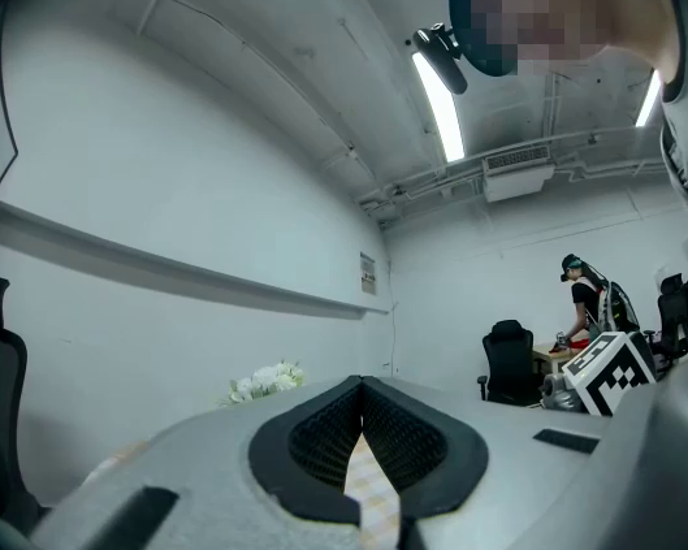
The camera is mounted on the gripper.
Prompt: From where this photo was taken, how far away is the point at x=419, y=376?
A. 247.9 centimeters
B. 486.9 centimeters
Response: A

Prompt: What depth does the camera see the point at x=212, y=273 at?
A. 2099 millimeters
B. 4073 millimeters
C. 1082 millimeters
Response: C

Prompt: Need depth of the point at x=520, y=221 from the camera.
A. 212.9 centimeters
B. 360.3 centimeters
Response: A

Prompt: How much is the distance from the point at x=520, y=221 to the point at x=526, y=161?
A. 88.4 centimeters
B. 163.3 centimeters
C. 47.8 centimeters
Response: A

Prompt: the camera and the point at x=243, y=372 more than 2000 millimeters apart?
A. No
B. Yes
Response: A

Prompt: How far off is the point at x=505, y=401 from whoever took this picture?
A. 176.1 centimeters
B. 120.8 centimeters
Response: B

